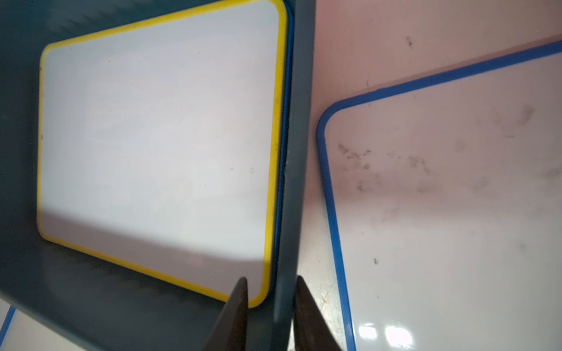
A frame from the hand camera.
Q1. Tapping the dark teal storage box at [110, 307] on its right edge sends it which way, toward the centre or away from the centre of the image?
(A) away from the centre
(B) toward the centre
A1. (A) away from the centre

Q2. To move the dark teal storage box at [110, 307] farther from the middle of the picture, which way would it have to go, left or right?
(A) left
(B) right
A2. (A) left

